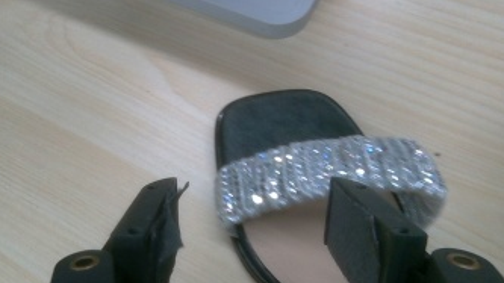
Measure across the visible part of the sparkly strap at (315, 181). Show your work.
Real span ≈ 9.5 cm
Edges: (217, 182), (442, 181)
Span in pixels = sqrt((442 - 217)^2 + (182 - 181)^2) = 225 px
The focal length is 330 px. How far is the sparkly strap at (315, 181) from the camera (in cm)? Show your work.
Distance from the camera = focal length * real span / span in pixels = 330 * 9.5 / 225 = 13.9 cm
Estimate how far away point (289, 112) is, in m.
0.17
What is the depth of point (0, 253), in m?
0.18
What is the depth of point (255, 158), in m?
0.15
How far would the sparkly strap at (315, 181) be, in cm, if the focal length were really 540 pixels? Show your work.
Distance from the camera = focal length * real span / span in pixels = 540 * 9.5 / 225 = 22.8 cm
